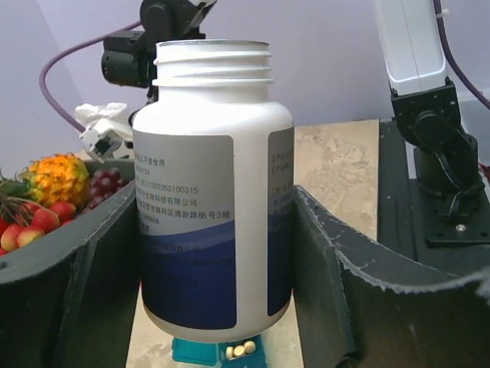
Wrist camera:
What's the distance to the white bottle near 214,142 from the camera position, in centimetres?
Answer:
10.1 cm
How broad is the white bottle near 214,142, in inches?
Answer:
1.8 in
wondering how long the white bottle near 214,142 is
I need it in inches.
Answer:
3.3 in
